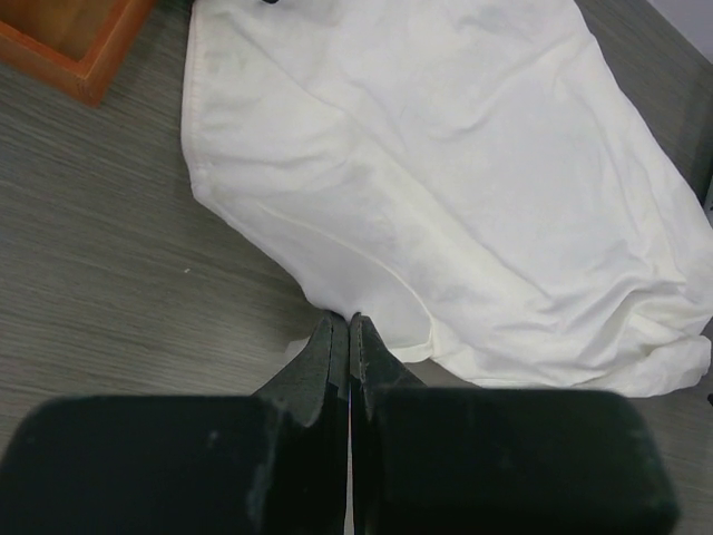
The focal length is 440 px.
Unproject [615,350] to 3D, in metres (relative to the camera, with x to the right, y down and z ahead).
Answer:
(0.292, 0.091, 0.490)

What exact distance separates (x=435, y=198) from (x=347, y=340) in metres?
0.294

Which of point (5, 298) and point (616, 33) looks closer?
point (5, 298)

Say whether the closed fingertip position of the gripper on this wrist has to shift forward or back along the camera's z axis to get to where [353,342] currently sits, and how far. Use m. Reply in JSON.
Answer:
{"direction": "back", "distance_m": 0.037}

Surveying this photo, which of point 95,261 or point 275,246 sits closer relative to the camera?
point 95,261

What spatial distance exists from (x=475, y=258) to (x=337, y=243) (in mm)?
141

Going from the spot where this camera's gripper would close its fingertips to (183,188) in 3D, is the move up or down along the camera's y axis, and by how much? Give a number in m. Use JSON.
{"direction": "up", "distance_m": 0.074}

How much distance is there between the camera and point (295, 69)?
1.102ft

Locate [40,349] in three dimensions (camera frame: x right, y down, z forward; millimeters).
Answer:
(-195, 49, 266)

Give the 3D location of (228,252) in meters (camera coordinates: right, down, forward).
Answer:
(-0.092, -0.013, 0.314)

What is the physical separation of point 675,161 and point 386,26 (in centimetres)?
42.4

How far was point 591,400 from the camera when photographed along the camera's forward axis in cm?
3.4

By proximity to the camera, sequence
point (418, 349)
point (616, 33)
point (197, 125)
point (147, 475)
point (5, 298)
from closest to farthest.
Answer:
point (147, 475)
point (5, 298)
point (197, 125)
point (418, 349)
point (616, 33)

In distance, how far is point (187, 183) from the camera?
0.303 m

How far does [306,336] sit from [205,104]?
18.4cm

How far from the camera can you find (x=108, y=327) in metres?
0.282

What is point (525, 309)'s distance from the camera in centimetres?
43.3

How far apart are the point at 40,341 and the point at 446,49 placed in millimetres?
390

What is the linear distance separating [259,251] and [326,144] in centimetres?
10.1

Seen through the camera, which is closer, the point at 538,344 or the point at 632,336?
the point at 538,344

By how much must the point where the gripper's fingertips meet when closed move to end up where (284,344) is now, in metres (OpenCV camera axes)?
(-0.052, 0.038, 0.181)

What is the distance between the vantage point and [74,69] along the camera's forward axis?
0.234m

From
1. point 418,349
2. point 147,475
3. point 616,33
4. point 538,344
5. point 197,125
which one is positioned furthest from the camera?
point 616,33

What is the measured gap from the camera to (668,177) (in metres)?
0.536

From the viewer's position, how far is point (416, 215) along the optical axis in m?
0.380

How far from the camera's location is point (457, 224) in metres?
0.399

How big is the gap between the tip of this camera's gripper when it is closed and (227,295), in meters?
0.187
